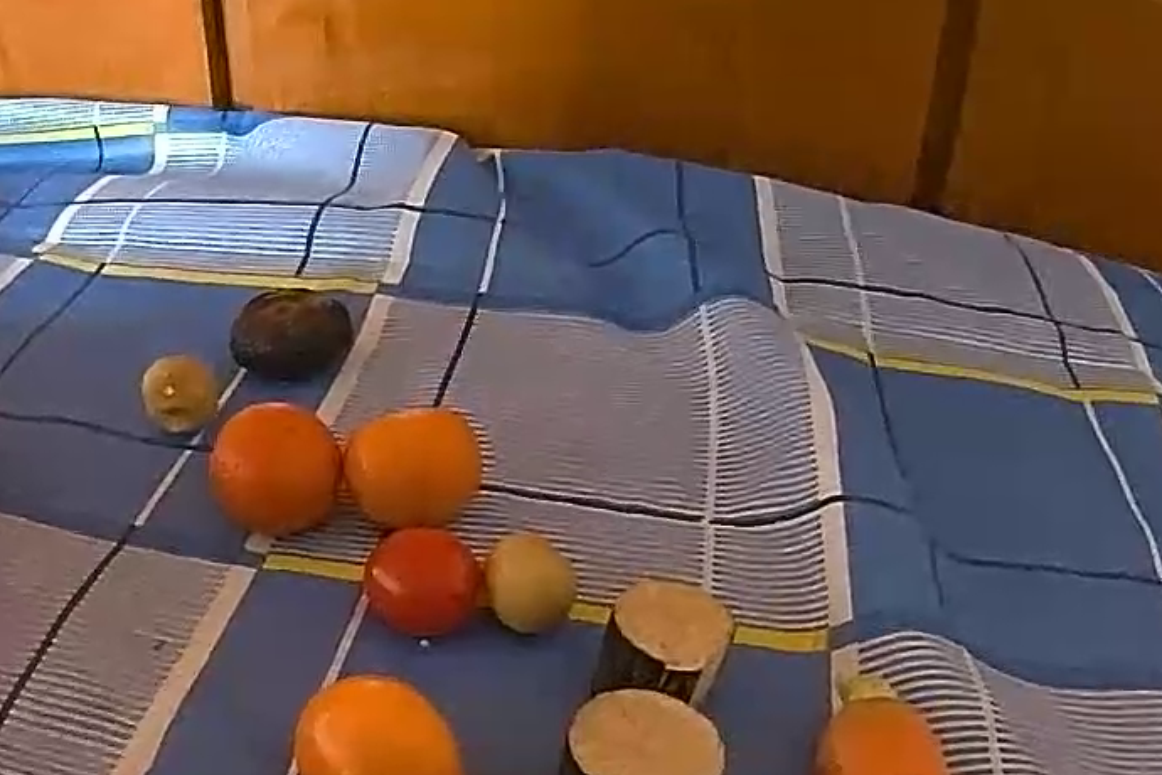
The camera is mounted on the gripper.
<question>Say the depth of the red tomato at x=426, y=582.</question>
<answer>27.2 cm</answer>
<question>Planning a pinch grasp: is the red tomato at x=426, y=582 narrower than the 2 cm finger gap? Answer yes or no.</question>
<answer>No</answer>
